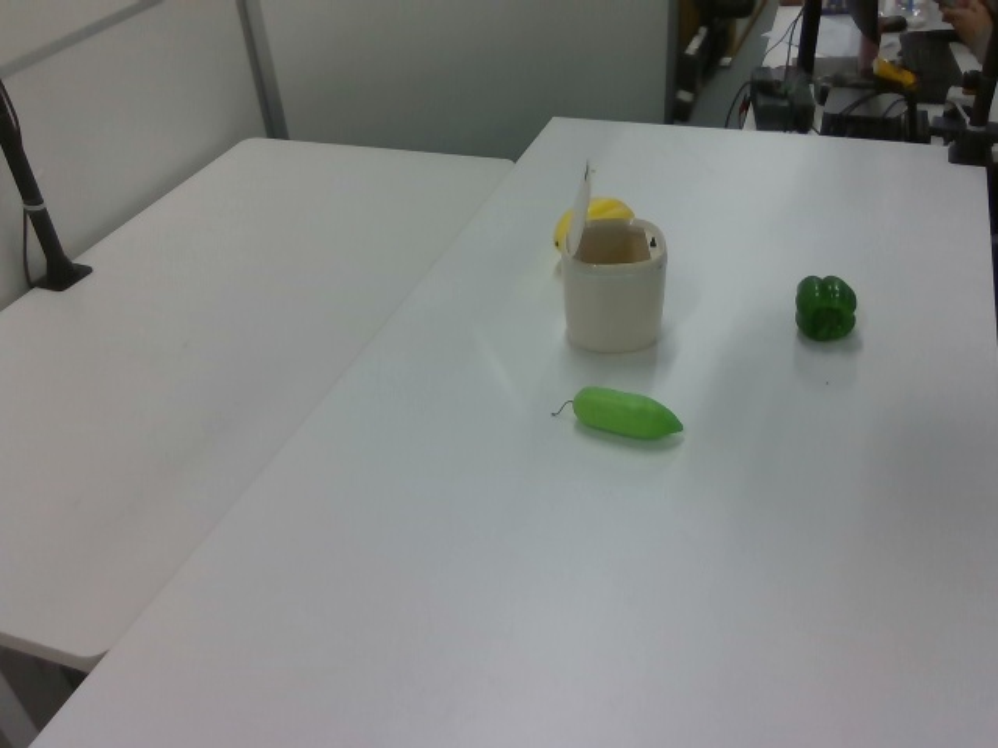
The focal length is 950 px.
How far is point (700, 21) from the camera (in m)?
1.022
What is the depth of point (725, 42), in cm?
106.4
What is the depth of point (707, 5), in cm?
101.3
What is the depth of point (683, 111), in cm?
110.1
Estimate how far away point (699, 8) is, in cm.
101.9
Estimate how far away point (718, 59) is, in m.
1.076
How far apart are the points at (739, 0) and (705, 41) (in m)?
0.052
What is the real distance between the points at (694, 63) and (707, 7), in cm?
5.8
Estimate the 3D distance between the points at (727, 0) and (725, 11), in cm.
1.1
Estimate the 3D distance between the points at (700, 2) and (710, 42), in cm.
4.3
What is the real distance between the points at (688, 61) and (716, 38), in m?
0.047
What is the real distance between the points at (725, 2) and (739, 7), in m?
0.017
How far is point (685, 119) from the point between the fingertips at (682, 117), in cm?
1.0
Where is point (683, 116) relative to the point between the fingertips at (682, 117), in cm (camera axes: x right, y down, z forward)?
-0.1, 0.2, -1.5
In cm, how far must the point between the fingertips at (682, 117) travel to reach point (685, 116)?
1.7
